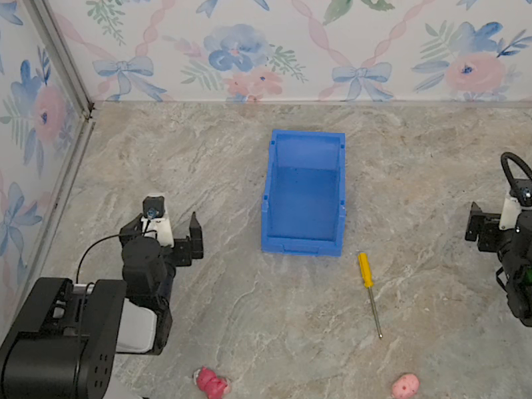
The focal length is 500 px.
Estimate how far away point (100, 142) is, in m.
1.156
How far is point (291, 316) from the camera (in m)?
0.895
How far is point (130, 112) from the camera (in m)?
1.221
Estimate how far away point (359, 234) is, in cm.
100.3
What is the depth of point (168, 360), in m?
0.852
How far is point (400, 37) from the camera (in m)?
1.112
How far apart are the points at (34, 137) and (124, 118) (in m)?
0.212
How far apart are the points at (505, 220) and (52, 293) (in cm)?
70.0
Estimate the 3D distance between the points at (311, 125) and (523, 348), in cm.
62.8
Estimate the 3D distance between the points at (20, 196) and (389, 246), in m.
0.742
